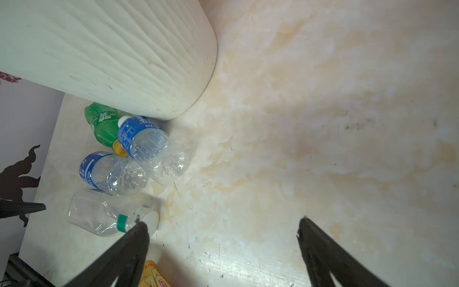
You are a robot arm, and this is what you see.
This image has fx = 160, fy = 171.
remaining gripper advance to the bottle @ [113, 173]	5.9 inches
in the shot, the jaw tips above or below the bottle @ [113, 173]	below
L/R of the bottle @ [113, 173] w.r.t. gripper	left
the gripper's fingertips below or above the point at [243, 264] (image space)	above
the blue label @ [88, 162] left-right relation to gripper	left
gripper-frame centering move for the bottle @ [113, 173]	left: 6.9 inches; down: 3.2 inches
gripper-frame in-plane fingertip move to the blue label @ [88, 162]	left: 9.4 inches; down: 3.3 inches
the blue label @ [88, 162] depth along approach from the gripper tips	7.1 inches
